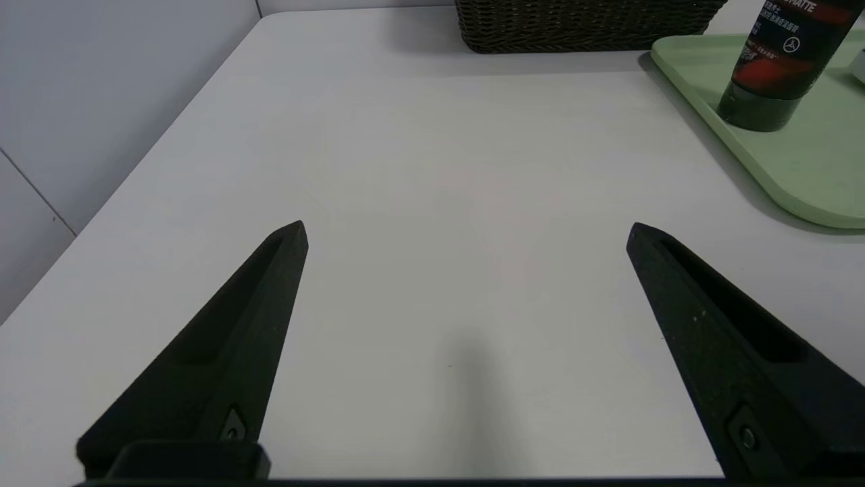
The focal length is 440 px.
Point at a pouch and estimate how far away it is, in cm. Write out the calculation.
Position in the image: (777, 64)
Edge pixels: (750, 31), (818, 76)
Span in pixels = √((818 - 750)² + (76 - 31)²) = 82 px
Real span ≈ 5.3 cm
Depth = focal length × real span / span in pixels = 440 × 5.3 / 82 = 28.4 cm
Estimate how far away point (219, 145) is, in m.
0.34
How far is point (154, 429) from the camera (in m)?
0.06
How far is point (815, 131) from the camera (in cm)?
31.5
